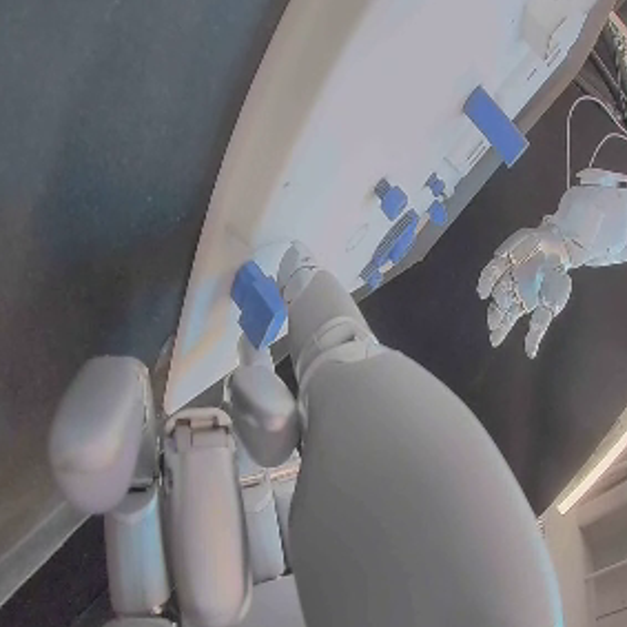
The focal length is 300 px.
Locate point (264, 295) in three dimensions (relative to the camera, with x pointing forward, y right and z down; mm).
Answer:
(124, -20, -6)

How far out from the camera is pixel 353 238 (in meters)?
0.221

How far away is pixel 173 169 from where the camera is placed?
7.6cm

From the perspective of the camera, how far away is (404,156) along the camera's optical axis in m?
0.143

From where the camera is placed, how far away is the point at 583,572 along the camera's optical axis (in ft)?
5.317

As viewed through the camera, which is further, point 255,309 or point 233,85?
point 255,309

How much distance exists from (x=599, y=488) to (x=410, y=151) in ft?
11.023

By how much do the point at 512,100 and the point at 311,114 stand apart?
0.290 metres

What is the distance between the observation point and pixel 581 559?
1699 mm

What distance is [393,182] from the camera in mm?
161

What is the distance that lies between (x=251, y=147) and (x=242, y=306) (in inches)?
2.41

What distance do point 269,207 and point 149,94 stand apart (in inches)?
1.68

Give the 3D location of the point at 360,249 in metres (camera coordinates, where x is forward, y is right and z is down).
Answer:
(0.258, 0.039, -0.045)

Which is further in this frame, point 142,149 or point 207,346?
point 207,346

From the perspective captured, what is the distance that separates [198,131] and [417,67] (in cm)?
7.0

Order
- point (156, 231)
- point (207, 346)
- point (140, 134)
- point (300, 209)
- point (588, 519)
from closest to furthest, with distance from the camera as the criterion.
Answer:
point (140, 134), point (156, 231), point (300, 209), point (207, 346), point (588, 519)

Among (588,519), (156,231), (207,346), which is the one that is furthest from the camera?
(588,519)

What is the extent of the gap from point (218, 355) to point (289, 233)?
93 millimetres

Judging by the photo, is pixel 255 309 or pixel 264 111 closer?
pixel 264 111

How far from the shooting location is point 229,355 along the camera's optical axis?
192 millimetres

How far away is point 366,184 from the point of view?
13.5 centimetres

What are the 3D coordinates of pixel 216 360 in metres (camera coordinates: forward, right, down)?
(0.178, -0.060, 0.021)

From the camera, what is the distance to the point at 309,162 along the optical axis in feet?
0.288
